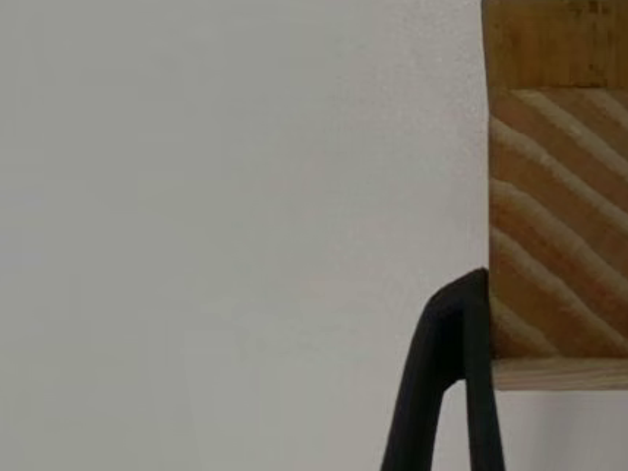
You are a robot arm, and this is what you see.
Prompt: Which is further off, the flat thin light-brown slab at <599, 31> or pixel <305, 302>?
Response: That would be pixel <305, 302>.

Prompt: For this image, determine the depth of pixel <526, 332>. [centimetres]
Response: Pixel <526, 332> sits about 11.2 cm away.

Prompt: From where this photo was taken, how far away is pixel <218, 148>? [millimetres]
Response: Somewhere near 200 mm.

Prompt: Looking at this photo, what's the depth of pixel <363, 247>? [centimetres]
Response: 19.9 cm or so.

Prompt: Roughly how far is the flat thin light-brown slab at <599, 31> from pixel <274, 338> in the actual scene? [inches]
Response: Roughly 4.9 in.

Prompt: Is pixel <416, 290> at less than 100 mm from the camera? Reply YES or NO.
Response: NO.

